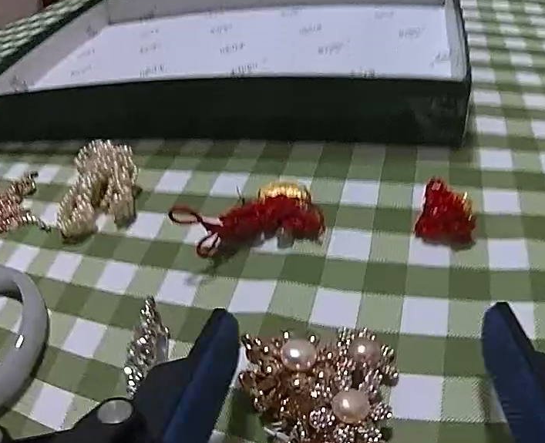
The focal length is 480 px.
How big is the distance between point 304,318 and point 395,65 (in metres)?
0.18

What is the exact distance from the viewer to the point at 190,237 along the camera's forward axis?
19.0 centimetres

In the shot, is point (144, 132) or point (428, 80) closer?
point (428, 80)

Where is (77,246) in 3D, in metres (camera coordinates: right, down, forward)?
(-0.087, 0.011, 0.197)

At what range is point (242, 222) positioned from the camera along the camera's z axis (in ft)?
0.58

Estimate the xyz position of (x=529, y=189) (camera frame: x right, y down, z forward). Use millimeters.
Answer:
(106, -13, 176)

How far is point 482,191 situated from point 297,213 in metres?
0.08

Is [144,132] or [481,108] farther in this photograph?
[144,132]

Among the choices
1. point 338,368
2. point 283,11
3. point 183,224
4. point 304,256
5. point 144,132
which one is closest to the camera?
point 338,368

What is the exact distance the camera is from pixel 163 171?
0.23 m

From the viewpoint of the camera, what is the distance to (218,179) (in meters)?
0.21

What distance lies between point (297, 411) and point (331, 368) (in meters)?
0.01

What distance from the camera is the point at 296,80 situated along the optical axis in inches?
7.85

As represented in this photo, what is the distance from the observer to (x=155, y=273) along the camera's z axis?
0.584ft

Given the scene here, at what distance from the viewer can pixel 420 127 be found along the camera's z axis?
0.659 feet

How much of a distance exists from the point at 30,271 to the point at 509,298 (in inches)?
7.58

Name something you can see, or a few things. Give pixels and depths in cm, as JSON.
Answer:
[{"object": "brooch", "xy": [324, 392], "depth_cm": 11.8}]

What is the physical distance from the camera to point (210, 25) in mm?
371
